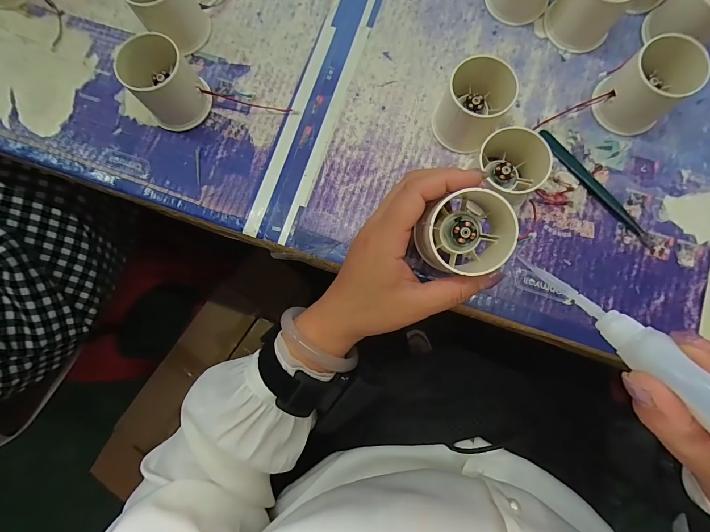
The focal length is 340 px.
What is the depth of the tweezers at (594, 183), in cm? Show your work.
Edge pixels: (539, 131), (653, 245)
Real size across the view ~ 13.6 cm
Size in the image = sqrt((653 - 539)**2 + (245 - 131)**2) = 161 px
Distance from the camera = focal length * real size / size in the image = 340 * 13.6 / 161 = 28.7 cm
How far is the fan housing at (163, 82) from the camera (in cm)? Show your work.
Edge pixels: (125, 41), (201, 122)
Real size across the view ~ 9.3 cm
Size in the image = sqrt((201 - 125)**2 + (122 - 41)**2) = 111 px
Distance from the camera = focal length * real size / size in the image = 340 * 9.3 / 111 = 28.5 cm
